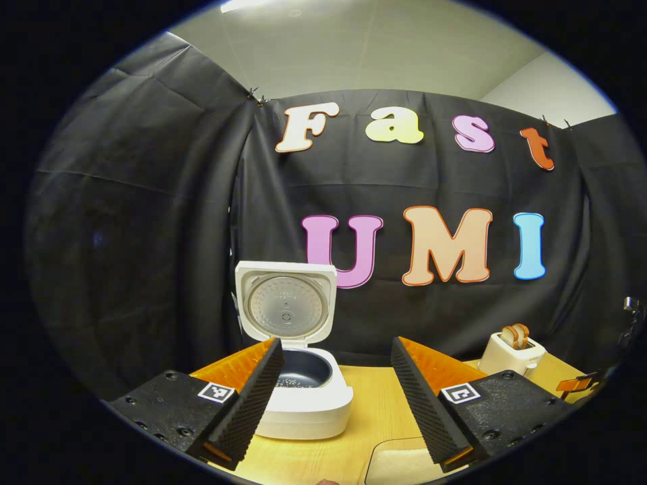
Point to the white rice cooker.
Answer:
[306, 397]

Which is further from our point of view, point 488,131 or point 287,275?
point 488,131

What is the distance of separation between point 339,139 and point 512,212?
74.2cm

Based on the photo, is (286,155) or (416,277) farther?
(286,155)

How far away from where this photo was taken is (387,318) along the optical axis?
0.696 metres

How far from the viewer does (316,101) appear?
82.5 cm

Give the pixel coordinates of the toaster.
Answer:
(511, 351)

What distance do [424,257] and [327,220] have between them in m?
0.369

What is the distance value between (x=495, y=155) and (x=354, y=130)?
57.2 cm

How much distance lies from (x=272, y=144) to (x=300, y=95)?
1.183 ft

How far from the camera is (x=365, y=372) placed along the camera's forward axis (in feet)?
1.878

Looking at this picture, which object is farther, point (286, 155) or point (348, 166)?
point (286, 155)

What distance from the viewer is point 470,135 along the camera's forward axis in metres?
0.591

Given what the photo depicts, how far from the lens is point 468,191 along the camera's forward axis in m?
0.600

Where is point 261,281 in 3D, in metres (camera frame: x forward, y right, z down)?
(0.459, -0.140, 0.099)

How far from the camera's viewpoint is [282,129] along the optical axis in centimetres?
86.2

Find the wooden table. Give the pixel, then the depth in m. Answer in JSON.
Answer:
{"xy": [374, 404], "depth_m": 0.397}

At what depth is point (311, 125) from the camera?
0.821 m

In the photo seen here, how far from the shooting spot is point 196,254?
0.634 m

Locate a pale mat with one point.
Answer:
[397,461]

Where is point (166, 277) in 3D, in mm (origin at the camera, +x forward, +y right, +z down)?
(481, -445, 106)
